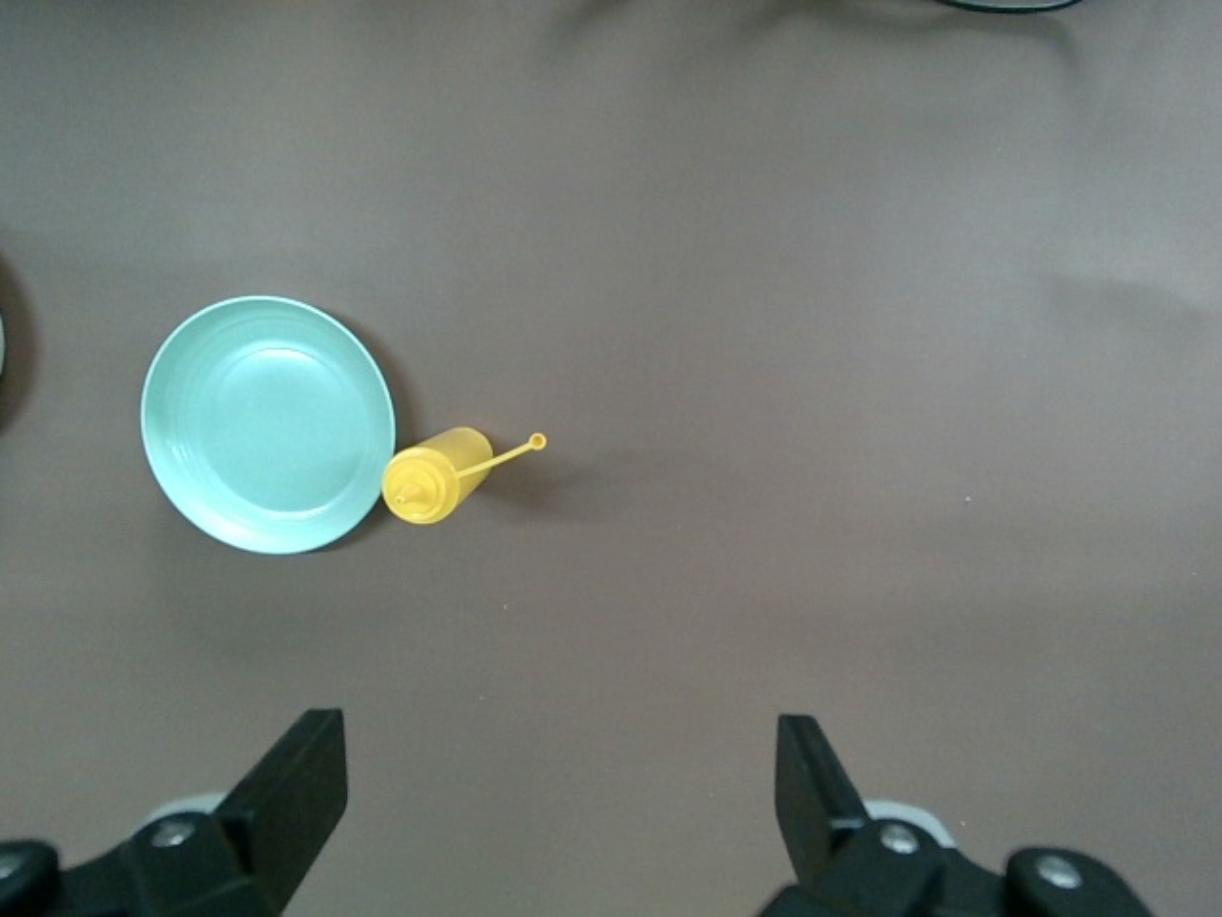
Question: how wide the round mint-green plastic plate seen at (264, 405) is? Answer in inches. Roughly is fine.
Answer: 8 inches

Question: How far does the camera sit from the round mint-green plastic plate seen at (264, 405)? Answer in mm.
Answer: I'd say 582 millimeters.

